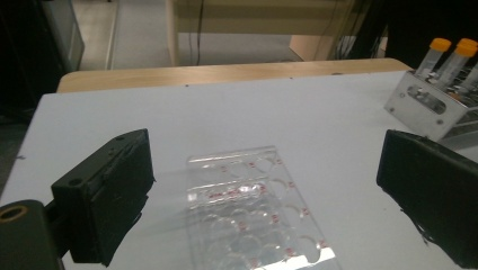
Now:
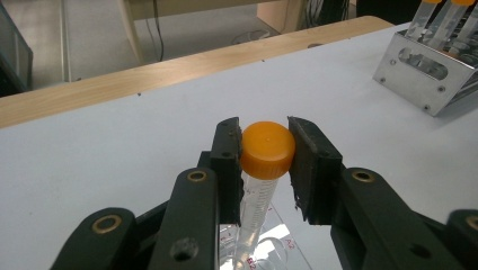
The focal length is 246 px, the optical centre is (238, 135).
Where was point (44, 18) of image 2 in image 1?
[99, 19]
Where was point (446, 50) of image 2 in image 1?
[448, 90]
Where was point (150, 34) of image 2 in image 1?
[190, 46]
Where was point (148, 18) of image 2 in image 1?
[191, 32]
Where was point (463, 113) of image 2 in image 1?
[460, 148]
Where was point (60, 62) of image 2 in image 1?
[105, 58]
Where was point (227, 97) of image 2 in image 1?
[256, 100]
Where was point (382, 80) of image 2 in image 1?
[391, 110]
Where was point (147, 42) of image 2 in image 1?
[185, 53]
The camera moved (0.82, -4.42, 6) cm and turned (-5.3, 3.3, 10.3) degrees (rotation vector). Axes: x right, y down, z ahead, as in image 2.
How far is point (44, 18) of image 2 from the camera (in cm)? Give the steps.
In image 1: (99, 19)
Lens distortion: small
With the camera's turn undone = (99, 19) rotated by (5.3, -3.3, -10.3) degrees = (50, 16)
Parallax in x = 50 - 44 = 6 px, too small to triangulate
Depth by eye: about 209.2 cm
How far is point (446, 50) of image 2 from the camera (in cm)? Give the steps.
In image 1: (448, 90)
Lens distortion: small
With the camera's turn undone = (448, 90) rotated by (5.3, -3.3, -10.3) degrees = (417, 33)
Parallax in x = 417 - 446 = -29 px
Pixels from centre = 417 - 238 = 179 px
Depth = (focal length * move right - pixels from centre * move ahead) / parallax = (246 * 0.82 - 179 * 6) / (-29) = (201.72 - 1074) / (-29) = -872.28 / (-29) = 30.1 cm
